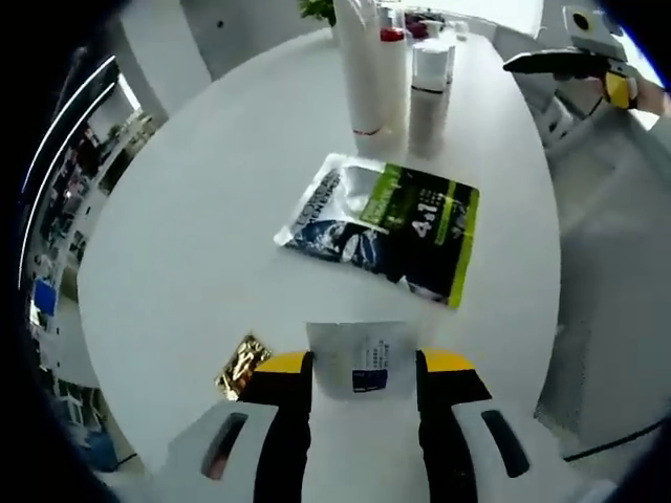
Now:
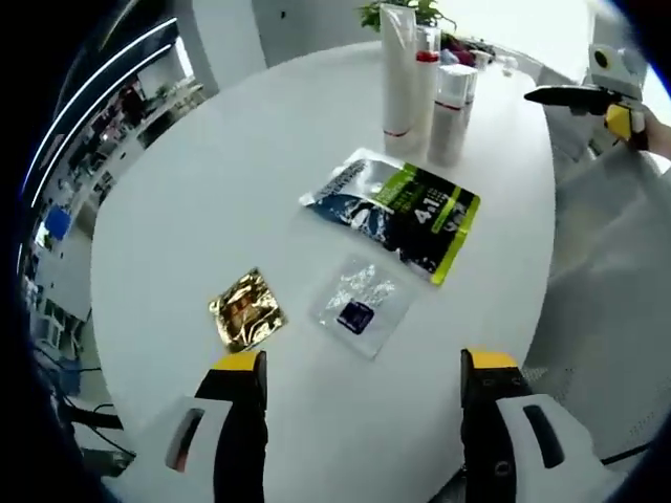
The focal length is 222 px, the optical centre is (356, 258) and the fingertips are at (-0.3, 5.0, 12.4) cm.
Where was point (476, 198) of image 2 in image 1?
[474, 191]
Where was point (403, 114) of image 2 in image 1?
[373, 107]
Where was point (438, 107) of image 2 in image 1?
[416, 92]
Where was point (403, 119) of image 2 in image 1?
[374, 113]
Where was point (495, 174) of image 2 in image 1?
[483, 154]
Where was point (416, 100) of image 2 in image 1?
[386, 87]
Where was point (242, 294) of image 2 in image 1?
[246, 365]
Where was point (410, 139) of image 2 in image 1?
[384, 135]
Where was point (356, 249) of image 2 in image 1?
[354, 286]
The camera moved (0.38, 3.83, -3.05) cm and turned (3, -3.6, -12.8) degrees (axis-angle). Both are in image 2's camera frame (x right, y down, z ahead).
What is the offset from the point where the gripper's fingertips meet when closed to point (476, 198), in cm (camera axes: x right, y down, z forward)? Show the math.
Same point in image 1: (474, 191)
Lens distortion: too large to triangulate
Depth by eye ≈ 20.9 cm
Right of the camera ≈ 12.9 cm
Down from the camera ≈ -6.4 cm
From the fingertips = (right, down, depth) - fingertips = (12.9, -6.4, 20.9) - (-0.3, 5.0, 12.4) = (13.2, -11.4, 8.5) cm
Between the fingers? no
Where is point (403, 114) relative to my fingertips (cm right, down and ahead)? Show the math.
Same point in image 1: (373, 107)
Lens distortion: too large to triangulate
Depth by eye ≈ 20.2 cm
Right of the camera ≈ 5.0 cm
Down from the camera ≈ -15.6 cm
From the fingertips = (right, down, depth) - fingertips = (5.0, -15.6, 20.2) - (-0.3, 5.0, 12.4) = (5.3, -20.6, 7.8) cm
Between the fingers? no
